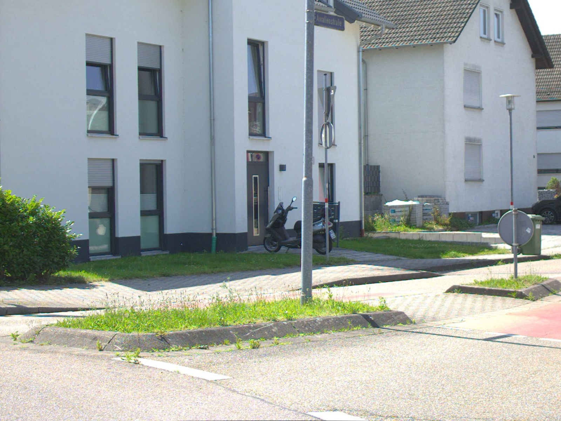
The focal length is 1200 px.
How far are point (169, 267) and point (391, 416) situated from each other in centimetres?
1550

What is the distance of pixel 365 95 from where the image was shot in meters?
38.2

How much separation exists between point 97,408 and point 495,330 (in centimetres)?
730

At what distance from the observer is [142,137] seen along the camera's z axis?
1119 inches

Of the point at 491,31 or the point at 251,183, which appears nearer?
the point at 251,183

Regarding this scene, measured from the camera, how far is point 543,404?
9.17 meters

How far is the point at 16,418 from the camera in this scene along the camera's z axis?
7.94 meters

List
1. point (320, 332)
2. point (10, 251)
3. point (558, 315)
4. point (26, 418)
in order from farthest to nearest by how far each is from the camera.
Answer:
point (10, 251) > point (558, 315) > point (320, 332) > point (26, 418)

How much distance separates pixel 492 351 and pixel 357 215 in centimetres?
2520

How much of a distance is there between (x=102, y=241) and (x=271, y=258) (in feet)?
13.4

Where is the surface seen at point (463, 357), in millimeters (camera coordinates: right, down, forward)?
(1801, 1441, 11877)

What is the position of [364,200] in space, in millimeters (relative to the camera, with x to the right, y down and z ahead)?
(2678, -330, 38177)

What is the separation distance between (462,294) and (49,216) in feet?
23.8

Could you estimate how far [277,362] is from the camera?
35.6 ft

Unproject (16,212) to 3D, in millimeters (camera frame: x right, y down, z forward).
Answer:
(-4491, 35, 20408)

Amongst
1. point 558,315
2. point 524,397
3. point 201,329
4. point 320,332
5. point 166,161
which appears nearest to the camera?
point 524,397

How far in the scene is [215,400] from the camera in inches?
348

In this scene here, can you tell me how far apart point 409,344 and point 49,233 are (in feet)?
31.7

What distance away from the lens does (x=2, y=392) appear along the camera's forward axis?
8935 millimetres

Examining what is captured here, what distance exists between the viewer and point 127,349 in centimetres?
1130

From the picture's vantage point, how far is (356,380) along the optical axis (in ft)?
32.5

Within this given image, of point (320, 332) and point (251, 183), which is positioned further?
point (251, 183)
